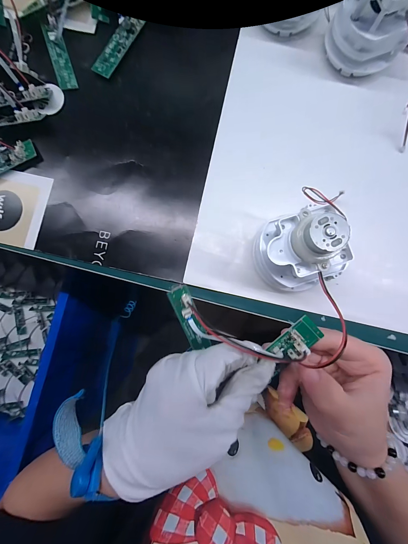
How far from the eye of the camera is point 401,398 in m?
0.497

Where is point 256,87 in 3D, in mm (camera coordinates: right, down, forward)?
(54, -188, 237)

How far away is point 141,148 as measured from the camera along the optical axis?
0.777 feet

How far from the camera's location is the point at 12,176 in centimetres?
24.2

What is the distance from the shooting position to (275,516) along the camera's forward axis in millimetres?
176

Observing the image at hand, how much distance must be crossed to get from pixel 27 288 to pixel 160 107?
535 mm

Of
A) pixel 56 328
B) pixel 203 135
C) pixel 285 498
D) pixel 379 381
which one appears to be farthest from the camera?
pixel 56 328

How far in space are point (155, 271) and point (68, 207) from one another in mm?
109

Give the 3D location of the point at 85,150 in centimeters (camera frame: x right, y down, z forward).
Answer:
(-12.3, -12.7, 24.1)

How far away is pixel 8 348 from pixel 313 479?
2.192 feet

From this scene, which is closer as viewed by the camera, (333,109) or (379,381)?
(379,381)

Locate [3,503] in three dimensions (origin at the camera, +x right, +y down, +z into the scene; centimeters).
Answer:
(-18.3, 21.2, 21.2)

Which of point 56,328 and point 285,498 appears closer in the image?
point 285,498

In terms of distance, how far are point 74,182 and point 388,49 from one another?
0.315 metres

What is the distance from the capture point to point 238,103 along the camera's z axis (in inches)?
9.27

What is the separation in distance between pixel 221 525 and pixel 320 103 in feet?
1.219

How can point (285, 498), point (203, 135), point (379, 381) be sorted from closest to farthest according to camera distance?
point (379, 381) < point (285, 498) < point (203, 135)

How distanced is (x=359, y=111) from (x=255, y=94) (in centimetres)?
10.6

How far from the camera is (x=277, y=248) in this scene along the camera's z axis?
16.5 centimetres

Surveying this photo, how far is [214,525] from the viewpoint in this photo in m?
0.162

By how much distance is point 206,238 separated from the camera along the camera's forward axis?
0.223 m

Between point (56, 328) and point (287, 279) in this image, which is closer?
point (287, 279)

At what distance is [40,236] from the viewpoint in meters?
0.235
